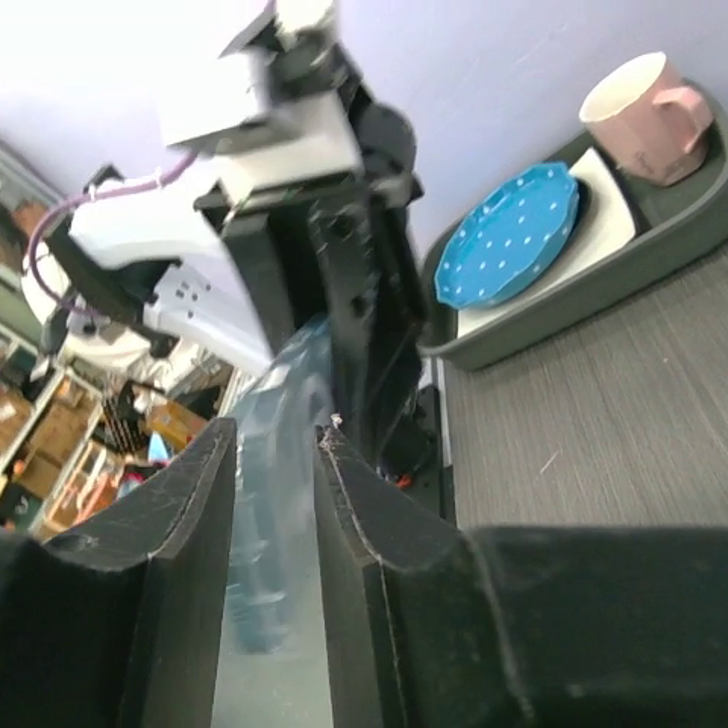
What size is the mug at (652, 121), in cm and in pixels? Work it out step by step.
Real size ≈ 12.3 cm
Opposite edges: (613, 73), (692, 170)
Size in the image = √((692 − 613)² + (170 − 73)²) = 125 px
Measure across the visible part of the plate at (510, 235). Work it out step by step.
Real size ≈ 18.8 cm
Opposite edges: (446, 303), (573, 176)
Size in the image = √((573 − 446)² + (303 − 176)²) = 180 px
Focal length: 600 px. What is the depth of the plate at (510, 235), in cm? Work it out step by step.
Depth = focal length × real size / size in the image = 600 × 18.8 / 180 = 62.7 cm
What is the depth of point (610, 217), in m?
0.587
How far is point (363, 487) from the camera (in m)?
0.097
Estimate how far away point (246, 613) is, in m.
0.163
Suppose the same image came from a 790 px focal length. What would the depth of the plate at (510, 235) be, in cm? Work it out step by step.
Depth = focal length × real size / size in the image = 790 × 18.8 / 180 = 82.5 cm
